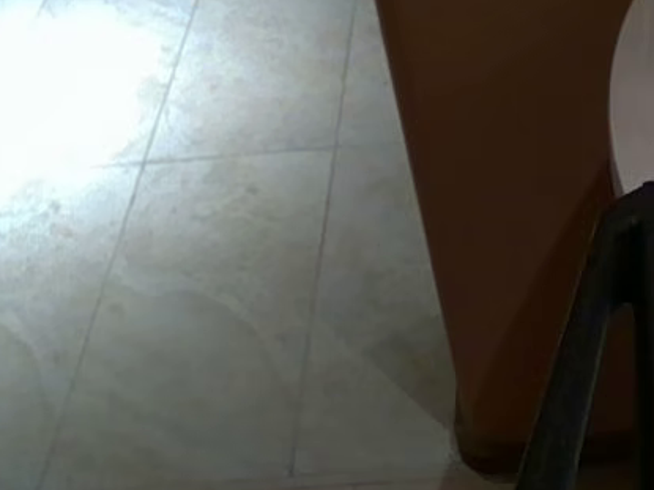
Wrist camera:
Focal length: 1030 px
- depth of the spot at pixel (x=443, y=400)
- about 121.9 centimetres
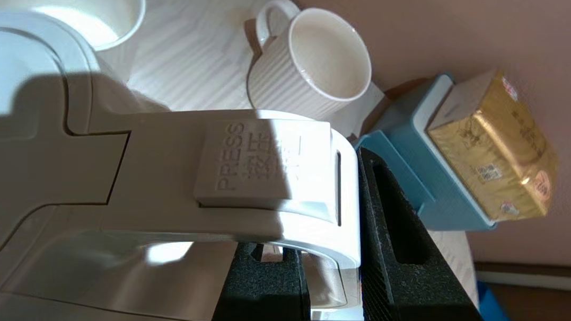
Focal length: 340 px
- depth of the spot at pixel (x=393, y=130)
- about 37.6 centimetres
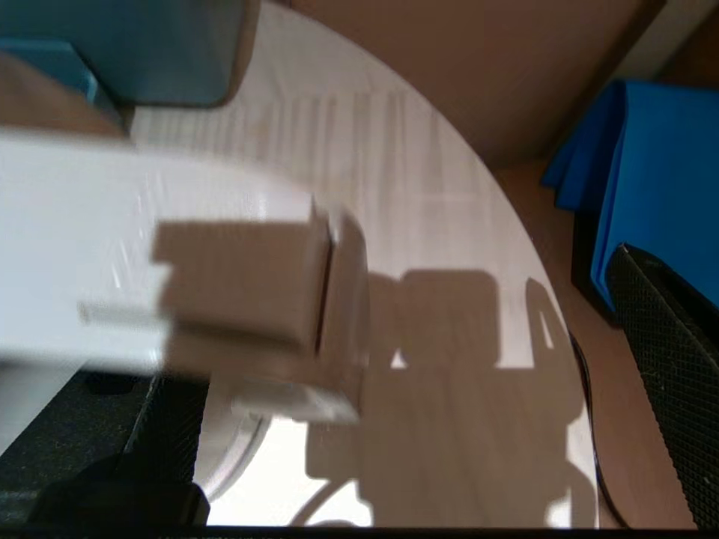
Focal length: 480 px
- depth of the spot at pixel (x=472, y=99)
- about 54.0 centimetres
